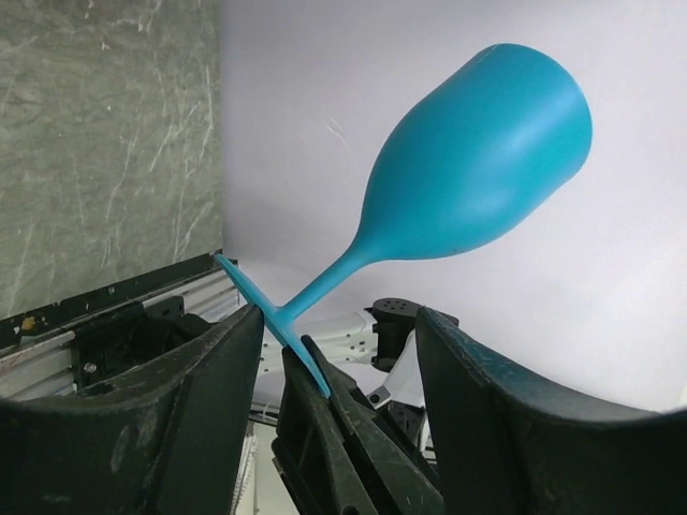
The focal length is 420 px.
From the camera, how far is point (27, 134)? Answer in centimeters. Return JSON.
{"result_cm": 39.6}
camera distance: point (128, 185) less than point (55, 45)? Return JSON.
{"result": false}
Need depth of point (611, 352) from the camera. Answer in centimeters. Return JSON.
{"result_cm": 72.2}
